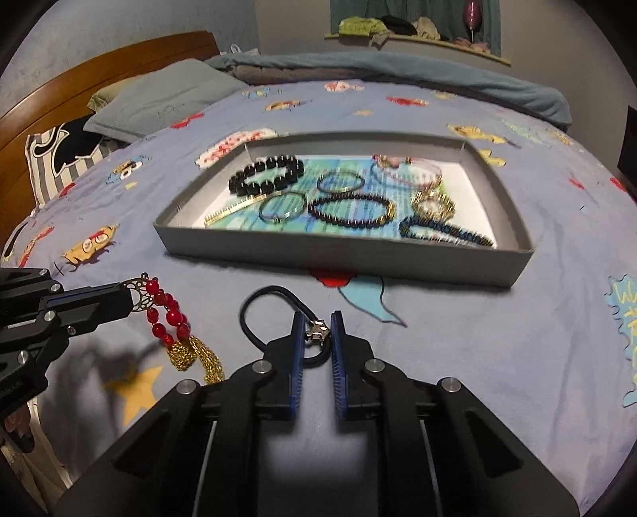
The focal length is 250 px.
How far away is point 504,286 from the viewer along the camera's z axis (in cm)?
12.9

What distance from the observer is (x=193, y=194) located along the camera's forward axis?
0.232 m

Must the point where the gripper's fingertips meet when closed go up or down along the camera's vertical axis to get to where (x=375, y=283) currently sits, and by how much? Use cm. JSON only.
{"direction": "up", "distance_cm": 2.2}

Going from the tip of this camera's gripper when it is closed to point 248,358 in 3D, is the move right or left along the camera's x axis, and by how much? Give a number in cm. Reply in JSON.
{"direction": "left", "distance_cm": 3.8}

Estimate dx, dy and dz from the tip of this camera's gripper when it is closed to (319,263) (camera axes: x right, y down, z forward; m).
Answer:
(0.001, -0.035, 0.028)

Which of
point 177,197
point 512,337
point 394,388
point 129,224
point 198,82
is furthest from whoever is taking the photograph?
point 198,82

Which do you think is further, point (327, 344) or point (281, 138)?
point (281, 138)

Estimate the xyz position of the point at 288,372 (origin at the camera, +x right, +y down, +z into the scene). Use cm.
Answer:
(-0.9, 3.9, 8.0)

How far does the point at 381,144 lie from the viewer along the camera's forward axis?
0.262 metres

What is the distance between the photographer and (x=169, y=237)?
183 millimetres

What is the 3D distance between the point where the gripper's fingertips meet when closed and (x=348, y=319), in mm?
19

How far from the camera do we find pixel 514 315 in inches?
4.50

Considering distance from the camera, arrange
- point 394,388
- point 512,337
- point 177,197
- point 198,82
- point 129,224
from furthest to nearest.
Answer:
point 198,82 → point 129,224 → point 177,197 → point 512,337 → point 394,388

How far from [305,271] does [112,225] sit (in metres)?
0.305

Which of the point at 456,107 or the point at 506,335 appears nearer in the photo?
the point at 506,335

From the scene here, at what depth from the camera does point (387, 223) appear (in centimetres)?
18.9

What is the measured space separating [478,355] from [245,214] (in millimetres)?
220

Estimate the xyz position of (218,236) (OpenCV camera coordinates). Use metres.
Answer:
(-0.068, -0.017, 0.162)

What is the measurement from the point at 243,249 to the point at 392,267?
0.100m

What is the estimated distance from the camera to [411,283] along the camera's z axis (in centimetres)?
14.6

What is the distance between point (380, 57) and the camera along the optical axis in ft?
2.460

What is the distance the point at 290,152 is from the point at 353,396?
297mm

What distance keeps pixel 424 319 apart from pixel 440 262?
1.36 inches

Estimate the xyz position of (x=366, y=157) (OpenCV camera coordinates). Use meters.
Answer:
(0.062, -0.126, 0.275)

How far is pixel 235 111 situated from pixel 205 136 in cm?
20.9

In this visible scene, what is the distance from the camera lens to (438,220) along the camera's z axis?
18.3cm
